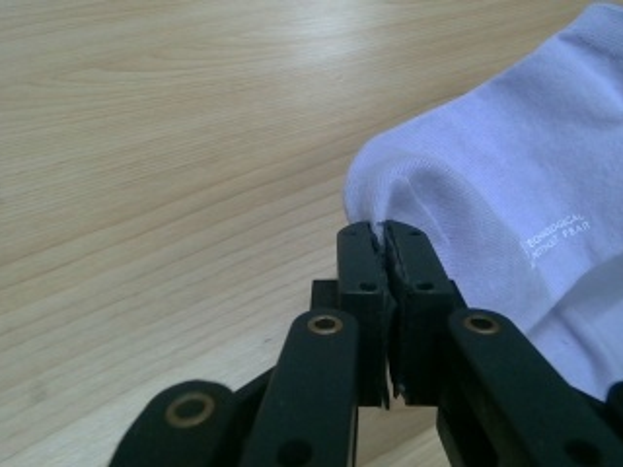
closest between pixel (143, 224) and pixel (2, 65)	pixel (143, 224)
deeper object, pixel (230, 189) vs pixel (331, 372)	pixel (230, 189)
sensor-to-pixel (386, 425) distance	6.6 inches
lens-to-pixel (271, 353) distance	7.0 inches
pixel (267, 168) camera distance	8.8 inches
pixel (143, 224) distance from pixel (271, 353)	3.4 inches
